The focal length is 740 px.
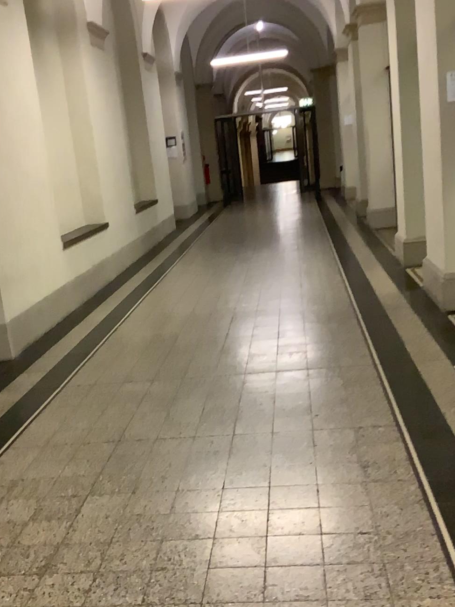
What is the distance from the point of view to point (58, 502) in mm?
3201

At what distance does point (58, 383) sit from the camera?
4874mm

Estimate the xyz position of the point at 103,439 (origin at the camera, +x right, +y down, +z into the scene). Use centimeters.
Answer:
(-65, 71, 387)

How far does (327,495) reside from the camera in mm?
3046

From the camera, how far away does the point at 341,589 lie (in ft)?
7.86

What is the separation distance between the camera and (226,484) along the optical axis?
3.22 meters

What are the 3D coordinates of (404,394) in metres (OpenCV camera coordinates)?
(0.97, 0.50, 4.12)

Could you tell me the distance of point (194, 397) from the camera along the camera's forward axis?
437 cm

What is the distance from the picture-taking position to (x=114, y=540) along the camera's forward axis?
9.31ft

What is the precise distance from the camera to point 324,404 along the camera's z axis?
408 cm

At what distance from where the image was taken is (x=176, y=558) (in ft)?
8.76
